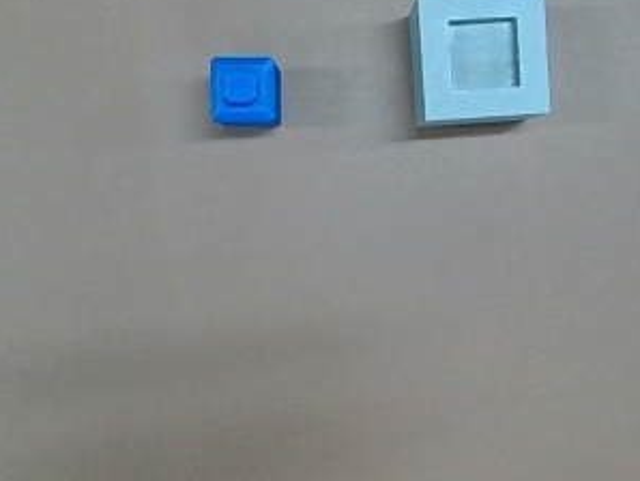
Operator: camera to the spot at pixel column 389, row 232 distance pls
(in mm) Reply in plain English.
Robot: Looking through the camera, the spot at pixel column 389, row 232 is about 675 mm away.
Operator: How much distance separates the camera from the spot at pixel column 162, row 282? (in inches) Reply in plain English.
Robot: The camera is separated from the spot at pixel column 162, row 282 by 27 in.
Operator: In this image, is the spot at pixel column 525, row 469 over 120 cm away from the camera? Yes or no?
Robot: No.
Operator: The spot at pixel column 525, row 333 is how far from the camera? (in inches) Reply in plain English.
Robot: In camera coordinates, the spot at pixel column 525, row 333 has a depth of 27 in.
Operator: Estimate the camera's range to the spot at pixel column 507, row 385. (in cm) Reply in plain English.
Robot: The distance between the lens and the spot at pixel column 507, row 385 is 68 cm.
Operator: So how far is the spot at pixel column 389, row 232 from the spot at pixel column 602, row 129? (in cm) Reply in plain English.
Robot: The direct distance between the spot at pixel column 389, row 232 and the spot at pixel column 602, row 129 works out to 19 cm.
